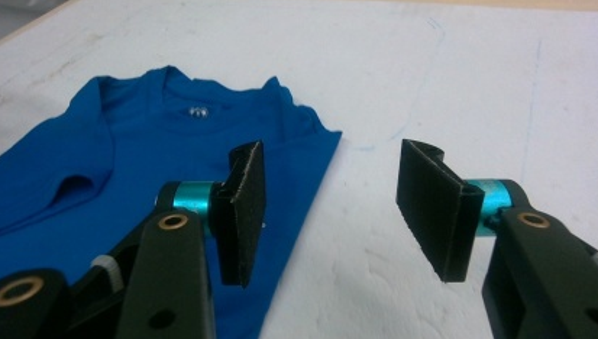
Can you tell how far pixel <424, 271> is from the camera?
Roughly 6.1in.
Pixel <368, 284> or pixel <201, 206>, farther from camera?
Pixel <368, 284>.
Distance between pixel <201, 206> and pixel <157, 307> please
Roughly 1.3in.
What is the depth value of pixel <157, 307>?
Roughly 2.0in.
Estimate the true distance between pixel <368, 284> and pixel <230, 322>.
Roughly 2.8in.
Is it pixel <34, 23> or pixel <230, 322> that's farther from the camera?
Pixel <34, 23>.
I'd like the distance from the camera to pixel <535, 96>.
Roughly 8.2in.
